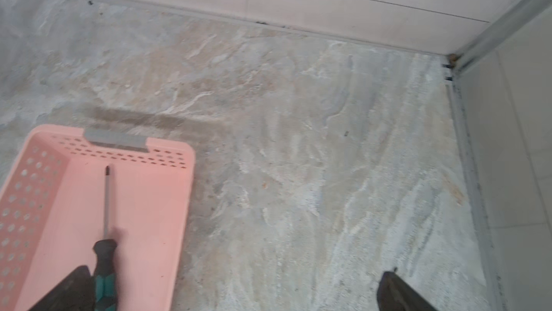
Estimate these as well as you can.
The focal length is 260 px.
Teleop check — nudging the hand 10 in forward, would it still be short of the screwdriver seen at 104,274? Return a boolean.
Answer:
False
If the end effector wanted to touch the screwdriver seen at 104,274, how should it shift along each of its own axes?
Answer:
6.9 in to the left / 8.2 in down / 6.2 in forward.
